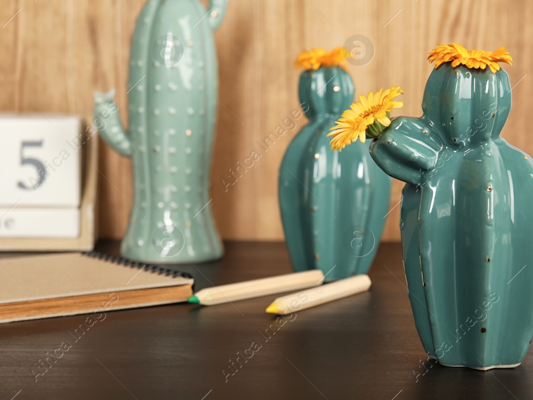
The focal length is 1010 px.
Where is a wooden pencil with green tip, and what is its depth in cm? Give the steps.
Pixel: (258, 288)
Endpoints: (187, 300), (324, 276)
Size in the image = sqrt((324 - 187)^2 + (300 - 276)^2) = 139 px
Real size ≈ 7.8 cm
Depth = focal length * real size / size in the image = 1010 * 7.8 / 139 = 56.7 cm
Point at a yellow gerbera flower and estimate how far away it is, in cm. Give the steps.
Pixel: (468, 56)
Endpoints: (428, 54), (511, 59)
Size in the image = sqrt((511 - 428)^2 + (59 - 54)^2) = 83 px
Real size ≈ 3.7 cm
Depth = focal length * real size / size in the image = 1010 * 3.7 / 83 = 45.0 cm
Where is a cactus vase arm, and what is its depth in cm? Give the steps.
Pixel: (407, 150)
Endpoints: (372, 142), (438, 157)
Size in the image = sqrt((438 - 372)^2 + (157 - 142)^2) = 68 px
Real size ≈ 3.0 cm
Depth = focal length * real size / size in the image = 1010 * 3.0 / 68 = 44.6 cm
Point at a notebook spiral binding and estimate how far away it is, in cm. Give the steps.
Pixel: (136, 265)
Endpoints: (82, 252), (191, 277)
Size in the image = sqrt((191 - 82)^2 + (277 - 252)^2) = 112 px
Real size ≈ 6.6 cm
Depth = focal length * real size / size in the image = 1010 * 6.6 / 112 = 59.5 cm
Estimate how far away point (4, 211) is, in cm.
69.2
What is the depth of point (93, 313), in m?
0.528
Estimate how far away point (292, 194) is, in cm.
60.2
